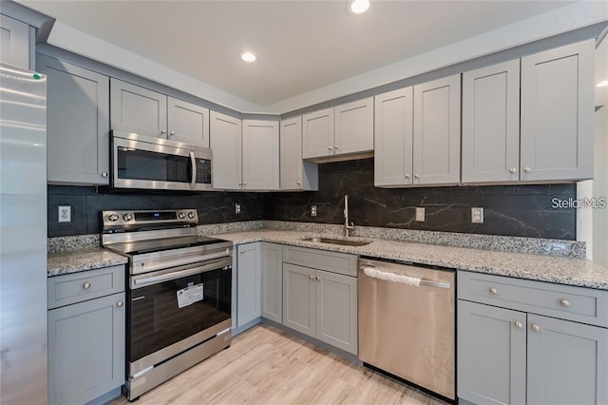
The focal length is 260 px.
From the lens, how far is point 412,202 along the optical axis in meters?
2.44

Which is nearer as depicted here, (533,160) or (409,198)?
(533,160)

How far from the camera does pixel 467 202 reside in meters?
2.16

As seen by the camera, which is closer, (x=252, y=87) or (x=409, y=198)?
(x=409, y=198)

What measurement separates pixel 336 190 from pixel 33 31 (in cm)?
252

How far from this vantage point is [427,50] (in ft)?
7.54

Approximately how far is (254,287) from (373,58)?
2.50m

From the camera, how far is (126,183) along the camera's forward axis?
1975mm

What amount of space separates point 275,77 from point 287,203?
1.50 meters

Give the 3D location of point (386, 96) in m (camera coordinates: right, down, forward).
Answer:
(0.72, -0.93, 2.27)

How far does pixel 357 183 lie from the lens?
9.20 ft

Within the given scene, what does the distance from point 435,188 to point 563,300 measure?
46.6 inches

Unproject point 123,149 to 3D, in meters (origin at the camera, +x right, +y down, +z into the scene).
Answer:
(-1.37, -0.40, 1.97)

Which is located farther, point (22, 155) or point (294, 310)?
point (294, 310)

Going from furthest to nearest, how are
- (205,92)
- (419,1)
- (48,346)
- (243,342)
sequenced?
1. (205,92)
2. (243,342)
3. (419,1)
4. (48,346)

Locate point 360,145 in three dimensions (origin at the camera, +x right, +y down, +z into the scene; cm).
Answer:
(53, -53, 244)

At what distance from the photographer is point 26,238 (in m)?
1.23

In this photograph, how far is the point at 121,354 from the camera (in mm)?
1714

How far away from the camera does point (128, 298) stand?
1.73 meters

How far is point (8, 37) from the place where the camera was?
126 cm

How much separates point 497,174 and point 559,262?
25.4 inches

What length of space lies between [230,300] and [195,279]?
471mm

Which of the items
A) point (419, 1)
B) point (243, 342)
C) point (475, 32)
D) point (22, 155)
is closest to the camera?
point (22, 155)
